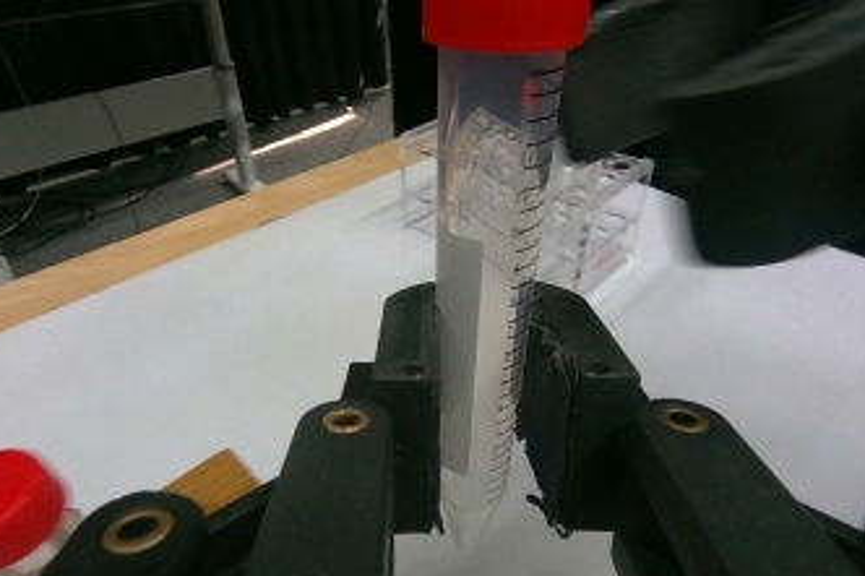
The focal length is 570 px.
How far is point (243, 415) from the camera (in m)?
0.296
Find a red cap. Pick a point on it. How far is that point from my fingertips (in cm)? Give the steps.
Where the fingertips would meet: pixel (475, 351), depth ≈ 11.4 cm
Red cap: pixel (506, 24), depth ≈ 6.4 cm
Forward = object depth - fingertip depth = 6.4 - 11.4 = -5.0 cm
Right of the fingertips ≈ -0.1 cm
Down from the fingertips ≈ -4.1 cm
Total distance = √(forward² + right² + down²) = √((-5.0)² + (-0.1)² + (-4.1)²) = 6.5 cm
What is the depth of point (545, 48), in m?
0.066
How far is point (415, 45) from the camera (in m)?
1.363
